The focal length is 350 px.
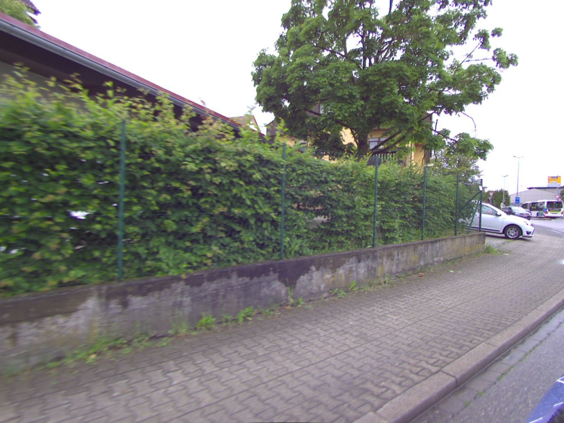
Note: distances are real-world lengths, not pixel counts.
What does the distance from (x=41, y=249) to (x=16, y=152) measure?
866 millimetres

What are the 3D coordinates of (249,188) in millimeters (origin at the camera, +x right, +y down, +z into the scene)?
(-444, -307, 4801)

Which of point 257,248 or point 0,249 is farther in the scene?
point 257,248

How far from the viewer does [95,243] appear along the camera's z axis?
3.81 m

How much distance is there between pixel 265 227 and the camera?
505 cm

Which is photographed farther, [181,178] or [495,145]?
[495,145]

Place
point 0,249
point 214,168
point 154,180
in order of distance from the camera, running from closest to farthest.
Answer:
point 0,249 < point 154,180 < point 214,168

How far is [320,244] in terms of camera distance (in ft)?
18.9

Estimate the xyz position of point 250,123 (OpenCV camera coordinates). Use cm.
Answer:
(-45, -119, 493)

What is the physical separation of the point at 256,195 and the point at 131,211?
1.70 m

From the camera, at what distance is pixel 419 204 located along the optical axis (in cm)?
814

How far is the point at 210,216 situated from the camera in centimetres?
448

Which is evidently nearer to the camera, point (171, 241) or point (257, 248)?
point (171, 241)

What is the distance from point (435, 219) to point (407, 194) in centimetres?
140

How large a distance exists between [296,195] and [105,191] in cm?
257

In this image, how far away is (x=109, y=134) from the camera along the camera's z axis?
371cm

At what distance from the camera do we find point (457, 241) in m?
8.70

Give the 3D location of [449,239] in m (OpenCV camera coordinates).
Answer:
(4.03, 0.64, 8.34)

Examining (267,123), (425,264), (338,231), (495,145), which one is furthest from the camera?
(495,145)

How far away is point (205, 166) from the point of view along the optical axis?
14.5ft

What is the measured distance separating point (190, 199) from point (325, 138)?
37.1 feet

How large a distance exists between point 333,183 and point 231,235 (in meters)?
2.02

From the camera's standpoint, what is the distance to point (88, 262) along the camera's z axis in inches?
144
